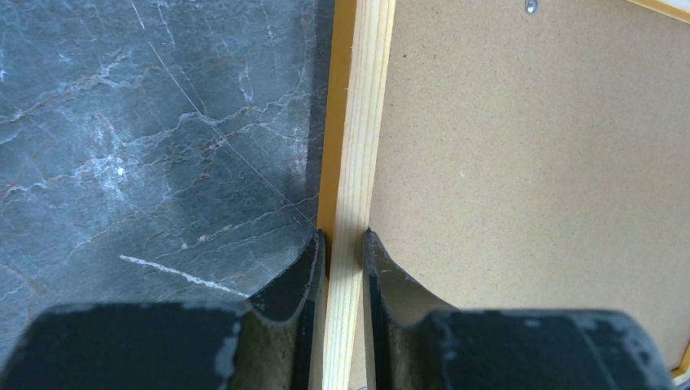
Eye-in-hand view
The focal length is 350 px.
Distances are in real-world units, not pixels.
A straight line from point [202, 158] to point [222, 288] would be 5.4 centimeters long.
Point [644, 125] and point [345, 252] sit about 22.4 centimeters from each other.
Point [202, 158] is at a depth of 12.6 centimeters.
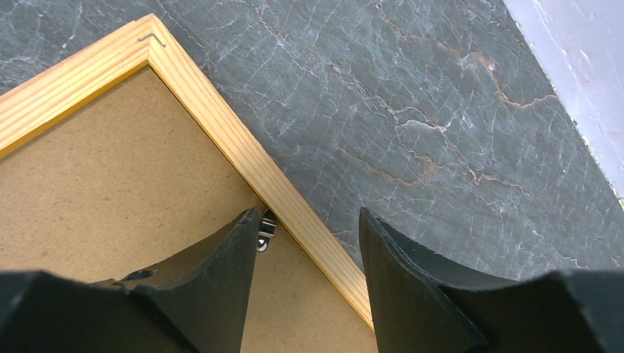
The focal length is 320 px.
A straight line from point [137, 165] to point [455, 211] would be 19.5 centimeters long.
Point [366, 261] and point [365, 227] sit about 1.4 centimeters from each other.
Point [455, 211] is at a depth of 21.9 centimeters.
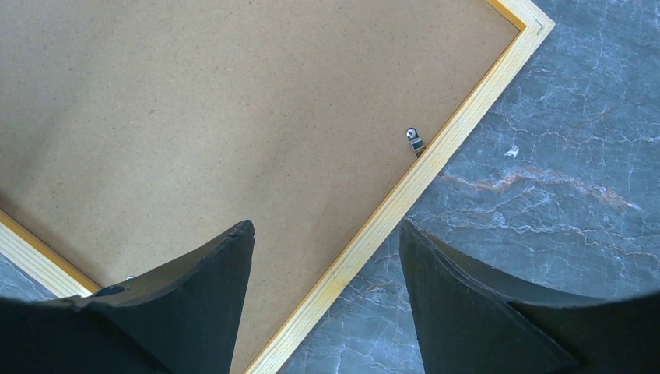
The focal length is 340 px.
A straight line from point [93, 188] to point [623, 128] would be 37.1 centimeters long.
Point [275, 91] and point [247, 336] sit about 16.8 centimeters from each other.
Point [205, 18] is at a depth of 22.6 centimeters.
